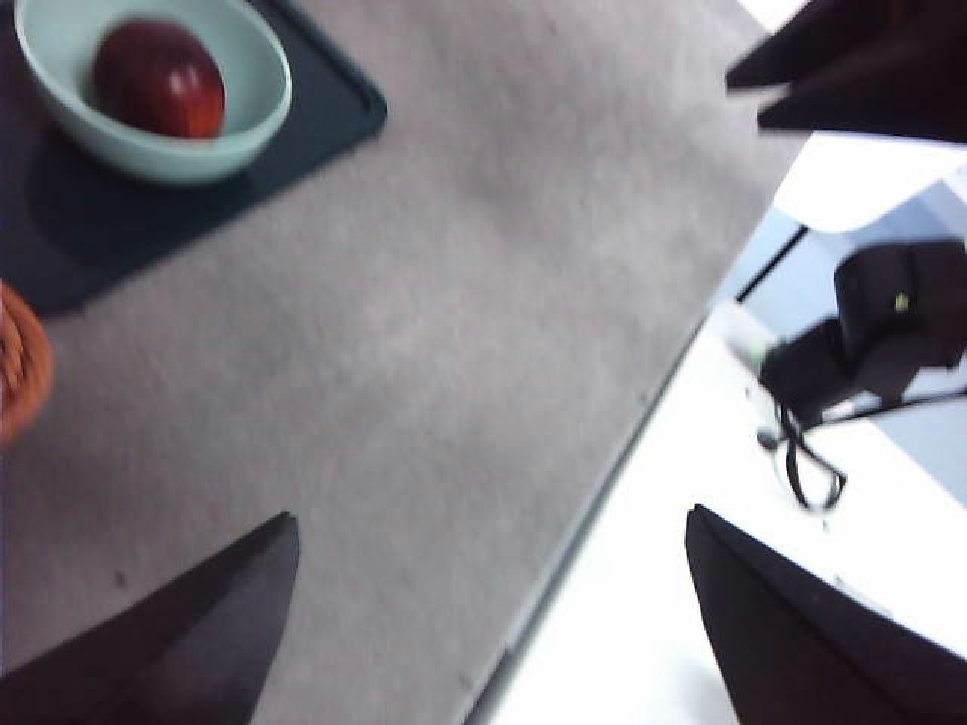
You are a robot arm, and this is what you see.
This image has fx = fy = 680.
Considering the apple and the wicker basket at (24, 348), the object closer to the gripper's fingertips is the wicker basket.
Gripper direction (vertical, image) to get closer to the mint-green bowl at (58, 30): up.
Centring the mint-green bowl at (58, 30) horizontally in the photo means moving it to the right.
